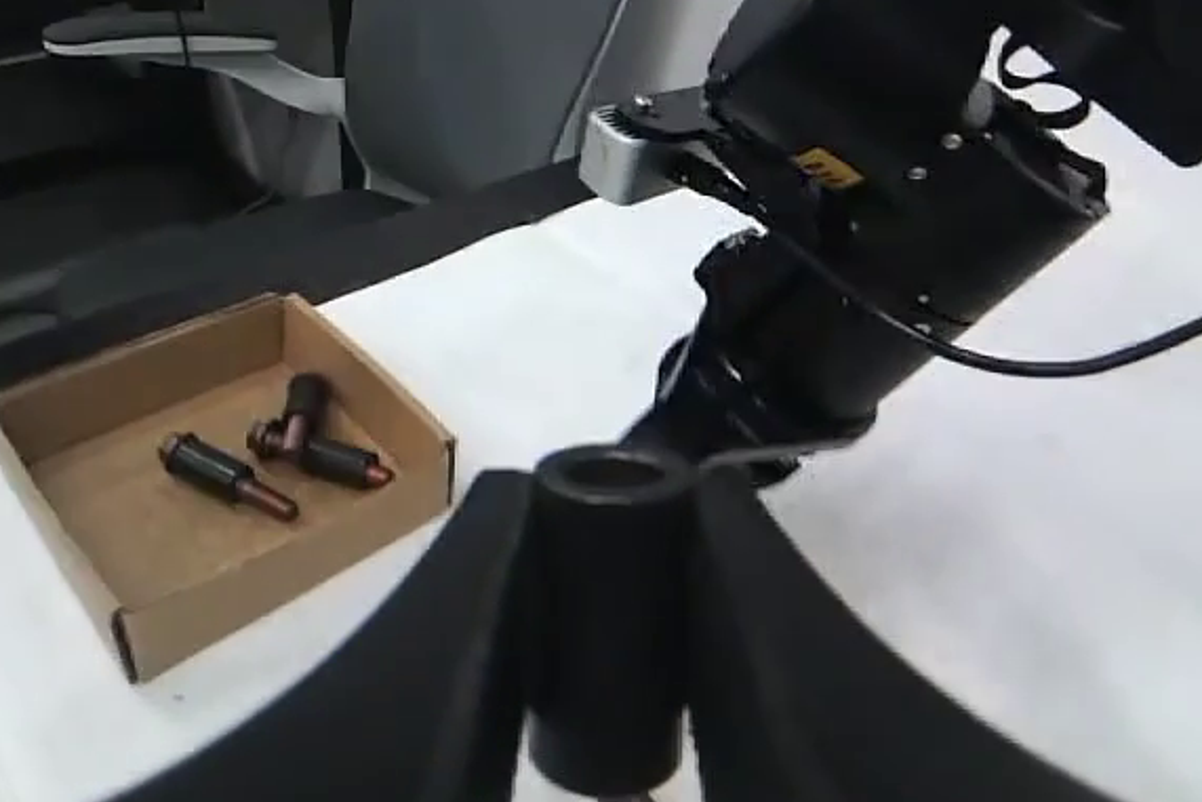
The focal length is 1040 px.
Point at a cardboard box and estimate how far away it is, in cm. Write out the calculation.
Location: (173, 567)
Endpoints: (51, 548), (376, 366)
Size in the image = sqrt((376 - 51)^2 + (548 - 366)^2) = 372 px
Physical size: about 15.3 cm
Depth = focal length * physical size / size in the image = 1040 * 15.3 / 372 = 42.8 cm
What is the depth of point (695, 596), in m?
0.104
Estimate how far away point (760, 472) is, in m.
0.321
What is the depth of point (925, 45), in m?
0.269
